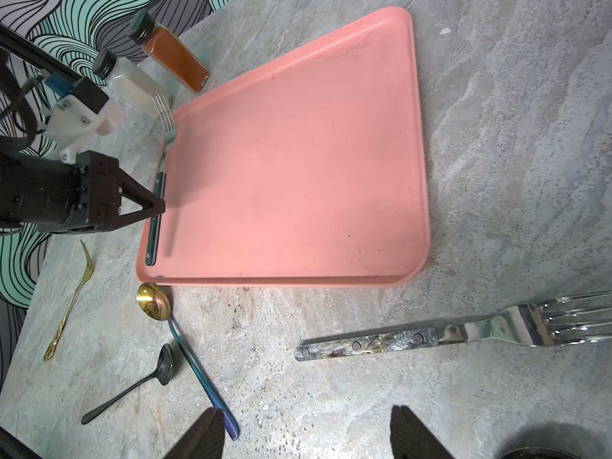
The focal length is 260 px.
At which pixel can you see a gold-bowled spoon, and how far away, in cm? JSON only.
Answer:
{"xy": [153, 303], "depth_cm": 30.6}

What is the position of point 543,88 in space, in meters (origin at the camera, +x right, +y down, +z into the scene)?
(0.160, -0.089, 0.175)

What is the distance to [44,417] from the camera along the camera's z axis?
42.2 centimetres

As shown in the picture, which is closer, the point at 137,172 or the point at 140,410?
the point at 140,410

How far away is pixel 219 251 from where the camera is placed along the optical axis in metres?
0.29

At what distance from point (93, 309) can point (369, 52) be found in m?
0.50

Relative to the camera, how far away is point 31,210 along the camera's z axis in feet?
0.71

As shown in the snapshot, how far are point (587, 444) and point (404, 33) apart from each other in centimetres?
29.5

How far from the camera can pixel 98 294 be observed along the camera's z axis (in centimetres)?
40.0

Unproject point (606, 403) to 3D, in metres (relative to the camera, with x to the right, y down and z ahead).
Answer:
(0.164, 0.089, 0.143)

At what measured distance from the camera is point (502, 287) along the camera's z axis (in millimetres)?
170

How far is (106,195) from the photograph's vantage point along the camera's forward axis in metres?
0.25

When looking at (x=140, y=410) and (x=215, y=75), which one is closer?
(x=140, y=410)

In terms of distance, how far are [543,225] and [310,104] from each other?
20.9 centimetres

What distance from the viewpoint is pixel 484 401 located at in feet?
0.55

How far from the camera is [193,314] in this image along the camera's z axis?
0.30 meters

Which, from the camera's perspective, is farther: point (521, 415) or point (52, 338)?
point (52, 338)

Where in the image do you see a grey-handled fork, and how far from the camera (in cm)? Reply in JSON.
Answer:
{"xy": [446, 337], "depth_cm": 18.1}

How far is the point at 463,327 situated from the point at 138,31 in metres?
0.48
